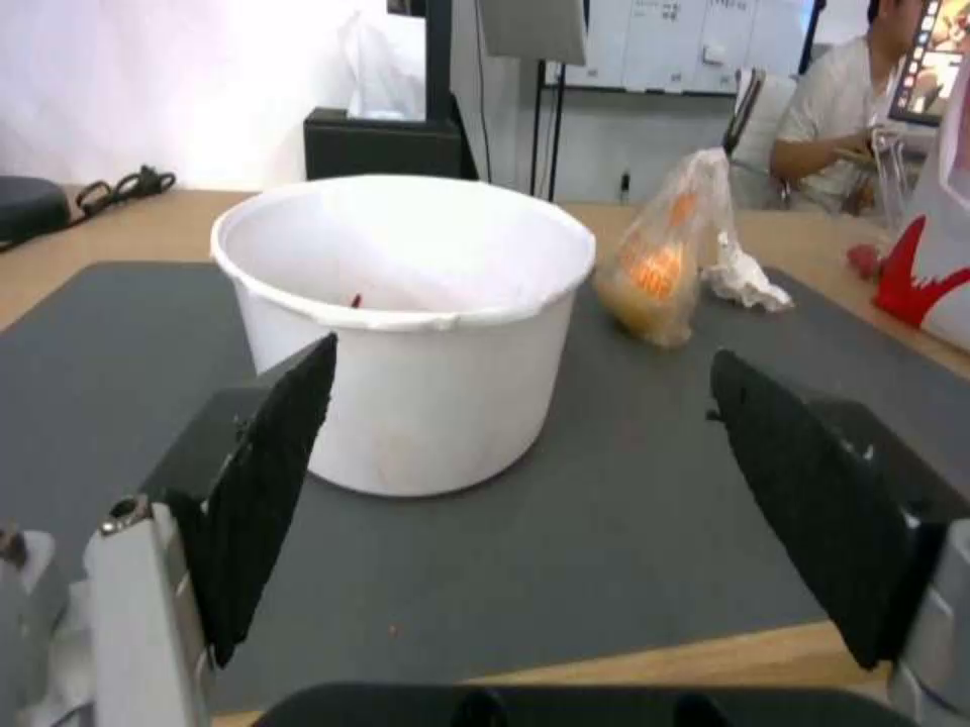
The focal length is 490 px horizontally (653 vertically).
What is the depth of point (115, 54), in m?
0.658
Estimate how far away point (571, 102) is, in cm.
291.6
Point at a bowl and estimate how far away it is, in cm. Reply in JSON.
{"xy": [405, 322], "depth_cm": 22.4}
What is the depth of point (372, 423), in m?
0.256
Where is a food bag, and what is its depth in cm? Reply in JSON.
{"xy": [661, 268], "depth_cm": 41.4}
